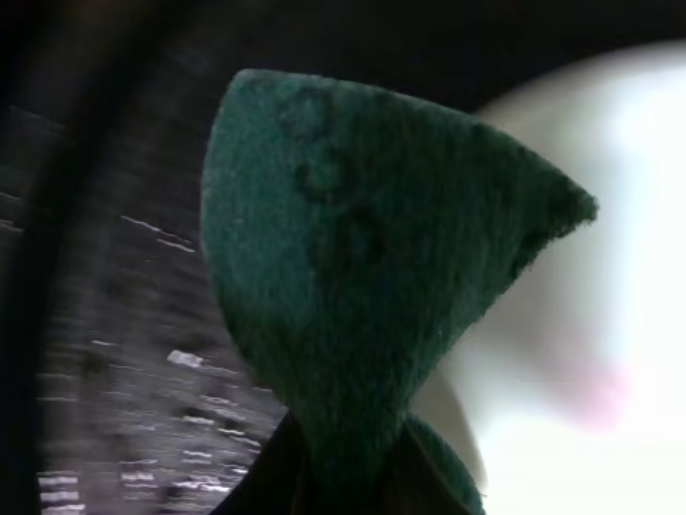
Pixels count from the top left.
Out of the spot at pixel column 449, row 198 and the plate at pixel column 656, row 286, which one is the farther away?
the plate at pixel column 656, row 286
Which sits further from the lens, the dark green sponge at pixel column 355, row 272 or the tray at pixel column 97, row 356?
the tray
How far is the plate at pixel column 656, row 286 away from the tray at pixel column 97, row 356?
14.7cm
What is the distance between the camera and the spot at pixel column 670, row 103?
11.7cm
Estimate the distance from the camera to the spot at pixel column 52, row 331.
11.9cm
